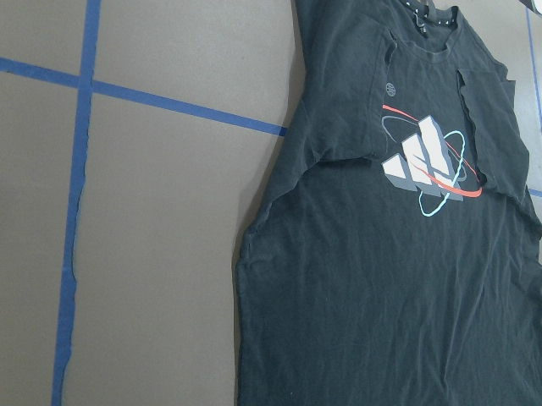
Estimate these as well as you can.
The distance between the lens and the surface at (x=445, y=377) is 469 millimetres.
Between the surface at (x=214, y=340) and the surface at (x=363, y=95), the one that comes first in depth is the surface at (x=214, y=340).
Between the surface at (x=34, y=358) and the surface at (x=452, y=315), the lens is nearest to the surface at (x=34, y=358).
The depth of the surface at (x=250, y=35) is 389 millimetres.
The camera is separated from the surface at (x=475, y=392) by 498 millimetres.
